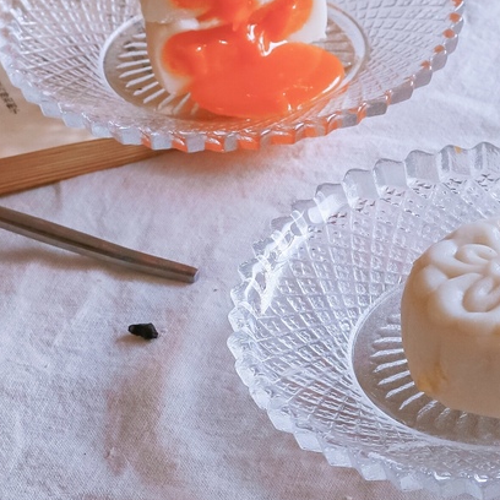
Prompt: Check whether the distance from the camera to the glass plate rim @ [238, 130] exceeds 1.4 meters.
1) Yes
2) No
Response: 2)

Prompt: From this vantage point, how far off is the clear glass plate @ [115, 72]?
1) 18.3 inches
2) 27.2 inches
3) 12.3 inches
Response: 2)

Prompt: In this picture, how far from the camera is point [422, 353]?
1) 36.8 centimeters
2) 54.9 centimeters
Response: 2)

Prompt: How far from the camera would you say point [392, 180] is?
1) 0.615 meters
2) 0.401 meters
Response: 1)

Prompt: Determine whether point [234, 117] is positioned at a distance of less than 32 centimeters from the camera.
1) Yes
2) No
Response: 2)

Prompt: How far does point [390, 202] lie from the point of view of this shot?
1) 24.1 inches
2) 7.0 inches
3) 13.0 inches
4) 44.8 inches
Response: 1)

